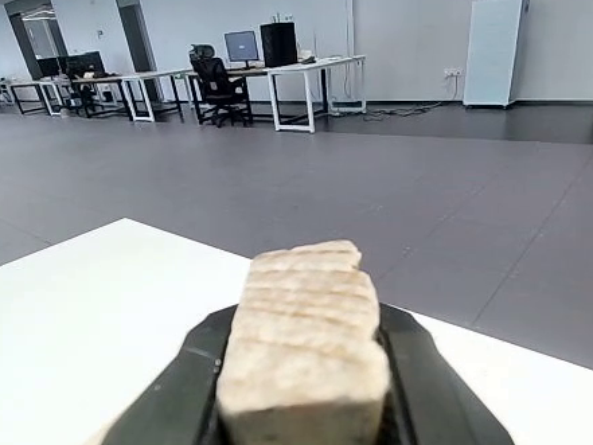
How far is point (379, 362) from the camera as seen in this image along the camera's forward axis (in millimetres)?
61

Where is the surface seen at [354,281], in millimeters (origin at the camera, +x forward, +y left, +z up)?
(79, -11, -12)

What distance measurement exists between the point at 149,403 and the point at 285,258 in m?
0.04

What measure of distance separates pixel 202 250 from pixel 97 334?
225 millimetres

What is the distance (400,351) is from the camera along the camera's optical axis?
2.57 inches

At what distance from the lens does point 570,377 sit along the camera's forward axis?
339mm

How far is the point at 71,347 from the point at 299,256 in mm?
486

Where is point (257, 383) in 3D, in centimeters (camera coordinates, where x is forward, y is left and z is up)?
(5.9, 0.6, -2.4)

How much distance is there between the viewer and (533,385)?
1.103 feet

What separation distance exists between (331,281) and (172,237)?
2.301ft

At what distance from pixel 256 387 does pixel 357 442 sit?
1.8 centimetres

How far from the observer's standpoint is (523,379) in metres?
0.34

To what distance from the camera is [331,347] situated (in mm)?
64

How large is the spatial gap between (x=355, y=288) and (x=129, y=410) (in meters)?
0.04

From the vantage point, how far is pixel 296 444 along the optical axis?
58 millimetres

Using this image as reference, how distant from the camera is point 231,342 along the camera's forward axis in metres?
0.07

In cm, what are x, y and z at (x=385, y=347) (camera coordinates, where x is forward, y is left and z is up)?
(6.8, -1.5, -2.2)

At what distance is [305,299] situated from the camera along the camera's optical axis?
0.08 meters
